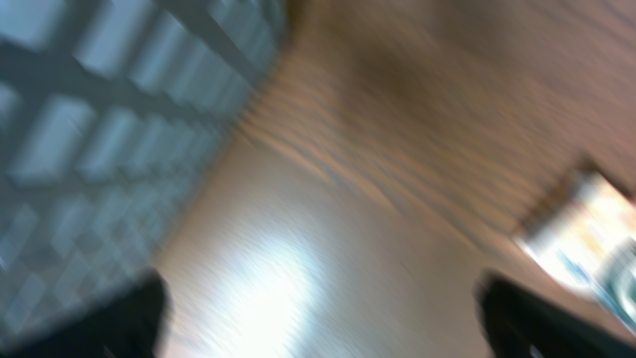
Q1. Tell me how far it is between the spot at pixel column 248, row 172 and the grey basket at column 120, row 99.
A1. Approx. 165 mm.

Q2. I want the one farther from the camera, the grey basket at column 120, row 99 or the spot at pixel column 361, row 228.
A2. The spot at pixel column 361, row 228.

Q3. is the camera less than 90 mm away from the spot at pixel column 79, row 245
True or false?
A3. False.

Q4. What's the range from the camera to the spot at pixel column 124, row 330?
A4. Approx. 79 mm.

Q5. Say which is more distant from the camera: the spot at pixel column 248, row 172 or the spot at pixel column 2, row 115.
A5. The spot at pixel column 248, row 172.

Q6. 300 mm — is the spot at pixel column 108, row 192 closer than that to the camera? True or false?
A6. True.

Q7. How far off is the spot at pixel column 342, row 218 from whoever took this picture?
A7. Approx. 274 mm.

